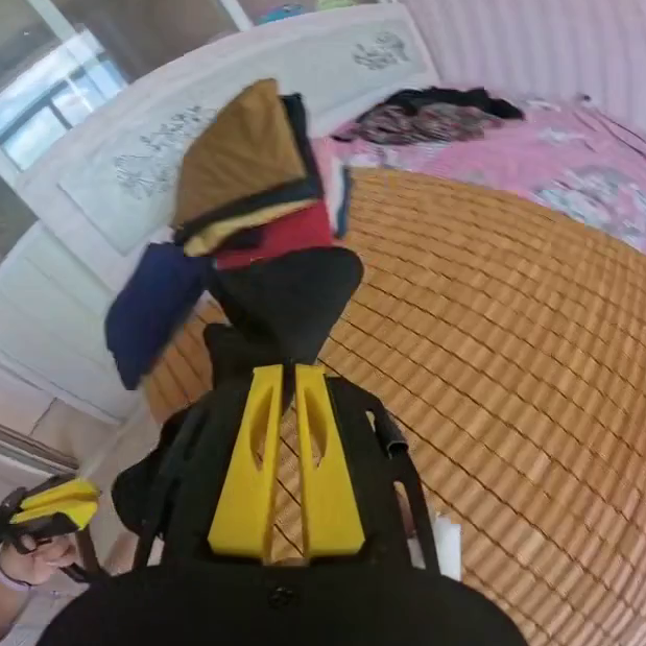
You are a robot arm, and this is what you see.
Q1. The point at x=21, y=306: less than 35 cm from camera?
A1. No

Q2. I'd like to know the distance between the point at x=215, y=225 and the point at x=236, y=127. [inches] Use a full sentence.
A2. From the point at x=215, y=225 to the point at x=236, y=127 it is 7.2 in.

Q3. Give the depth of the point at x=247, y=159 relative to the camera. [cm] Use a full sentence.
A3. The distance from the camera to the point at x=247, y=159 is 45.2 cm.

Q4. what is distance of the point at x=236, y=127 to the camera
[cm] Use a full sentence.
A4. Relative to the camera, the point at x=236, y=127 sits at a depth of 43.8 cm.

